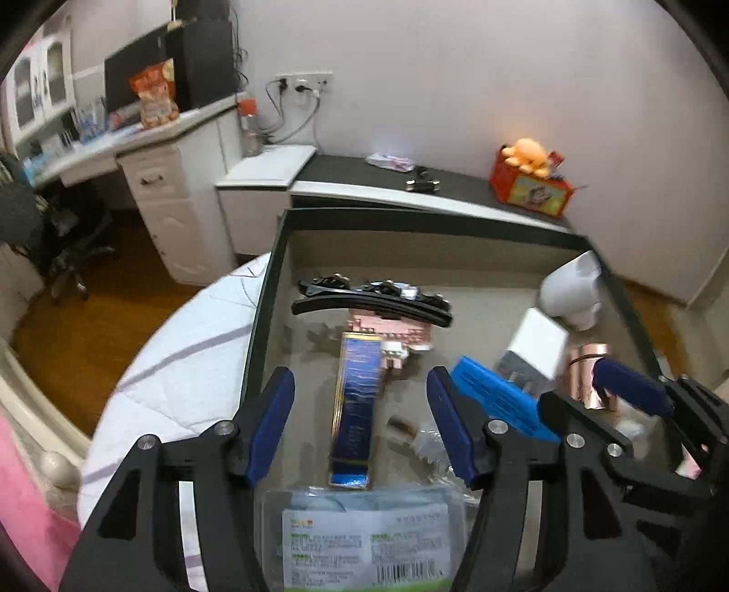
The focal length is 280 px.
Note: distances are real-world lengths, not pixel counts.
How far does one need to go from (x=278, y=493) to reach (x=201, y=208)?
1.009 m

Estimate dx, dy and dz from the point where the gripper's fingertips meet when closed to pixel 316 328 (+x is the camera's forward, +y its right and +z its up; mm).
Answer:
(58, -27, 16)

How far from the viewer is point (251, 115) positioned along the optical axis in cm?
90.6

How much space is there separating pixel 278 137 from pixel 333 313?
121.9 cm

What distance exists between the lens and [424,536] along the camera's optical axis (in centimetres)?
8.4

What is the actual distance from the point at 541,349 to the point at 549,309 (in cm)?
6.0

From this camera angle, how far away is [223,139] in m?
0.863

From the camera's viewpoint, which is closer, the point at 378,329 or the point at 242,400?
the point at 242,400

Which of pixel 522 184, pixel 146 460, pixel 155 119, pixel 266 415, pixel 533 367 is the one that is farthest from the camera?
pixel 522 184

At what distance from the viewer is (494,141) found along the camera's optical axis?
0.971m

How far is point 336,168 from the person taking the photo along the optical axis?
103.1cm

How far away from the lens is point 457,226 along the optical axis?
199mm

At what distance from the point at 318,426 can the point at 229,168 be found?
1125mm

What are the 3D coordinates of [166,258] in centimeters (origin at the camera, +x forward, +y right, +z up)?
(100.7, -83.1, 18.2)

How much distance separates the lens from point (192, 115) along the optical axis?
639 millimetres

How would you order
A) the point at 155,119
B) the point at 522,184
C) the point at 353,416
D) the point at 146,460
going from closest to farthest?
the point at 146,460
the point at 353,416
the point at 155,119
the point at 522,184

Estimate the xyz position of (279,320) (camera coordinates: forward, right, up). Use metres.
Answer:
(0.164, -0.047, -0.012)

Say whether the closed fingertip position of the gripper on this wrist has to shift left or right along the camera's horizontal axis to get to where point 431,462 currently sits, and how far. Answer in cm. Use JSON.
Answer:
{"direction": "right", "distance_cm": 4.0}

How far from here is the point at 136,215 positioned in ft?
4.955

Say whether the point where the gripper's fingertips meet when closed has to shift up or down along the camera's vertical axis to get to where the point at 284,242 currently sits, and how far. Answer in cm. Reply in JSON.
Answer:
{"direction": "up", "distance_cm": 7.3}

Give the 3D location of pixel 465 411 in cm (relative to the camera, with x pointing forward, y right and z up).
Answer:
(8.4, 3.6, -3.7)

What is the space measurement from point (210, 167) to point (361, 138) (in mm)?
638

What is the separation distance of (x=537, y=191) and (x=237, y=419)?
1.214 meters

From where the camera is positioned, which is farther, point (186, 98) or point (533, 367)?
point (186, 98)

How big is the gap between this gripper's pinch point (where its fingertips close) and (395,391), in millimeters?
44

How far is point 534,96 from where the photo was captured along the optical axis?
75.8cm

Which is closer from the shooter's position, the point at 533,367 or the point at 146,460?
the point at 146,460
